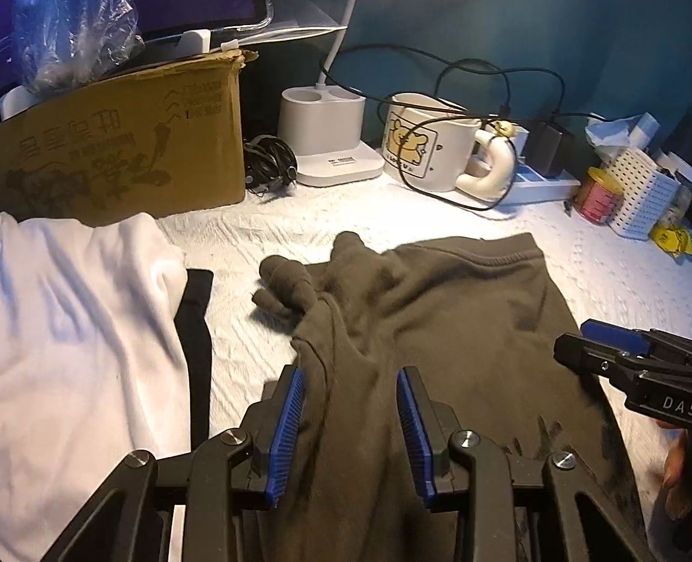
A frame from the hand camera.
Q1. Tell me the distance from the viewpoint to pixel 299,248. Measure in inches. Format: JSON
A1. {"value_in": 9.3}

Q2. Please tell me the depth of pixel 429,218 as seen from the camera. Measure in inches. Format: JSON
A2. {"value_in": 11.3}

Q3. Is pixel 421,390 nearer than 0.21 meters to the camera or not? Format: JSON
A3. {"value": true}

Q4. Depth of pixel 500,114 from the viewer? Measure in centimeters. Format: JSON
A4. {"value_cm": 30.5}

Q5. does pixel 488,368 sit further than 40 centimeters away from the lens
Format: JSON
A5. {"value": false}

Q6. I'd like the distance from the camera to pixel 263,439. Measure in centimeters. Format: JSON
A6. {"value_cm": 7.6}

